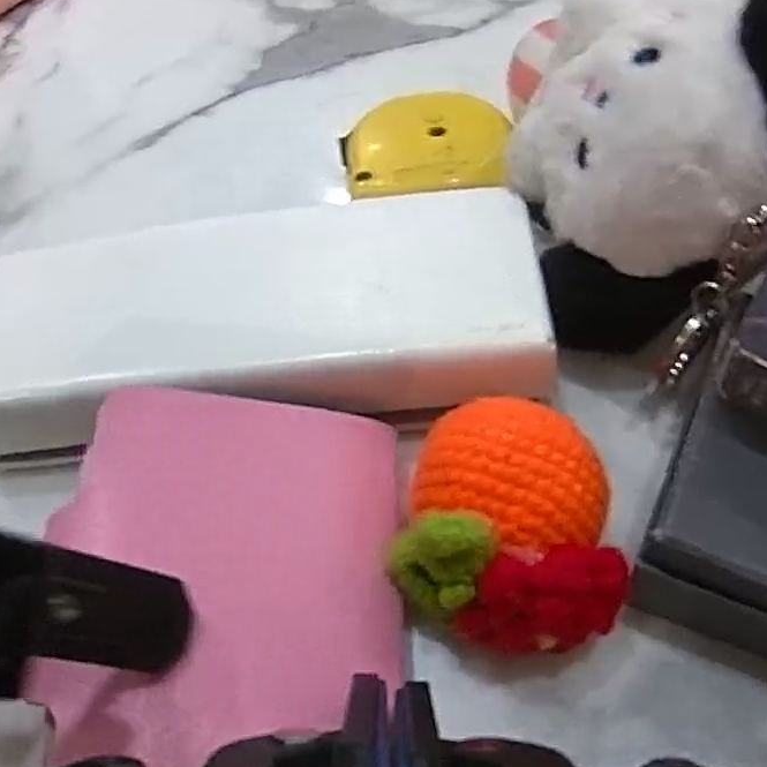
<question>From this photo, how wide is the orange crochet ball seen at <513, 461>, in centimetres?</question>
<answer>roughly 4.0 cm</answer>
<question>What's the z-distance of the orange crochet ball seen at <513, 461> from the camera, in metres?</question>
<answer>It's about 0.170 m away.</answer>
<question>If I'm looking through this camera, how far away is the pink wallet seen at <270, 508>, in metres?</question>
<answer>About 0.173 m.</answer>
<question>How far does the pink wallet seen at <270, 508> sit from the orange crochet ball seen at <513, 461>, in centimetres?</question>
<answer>It's about 5.0 cm.</answer>
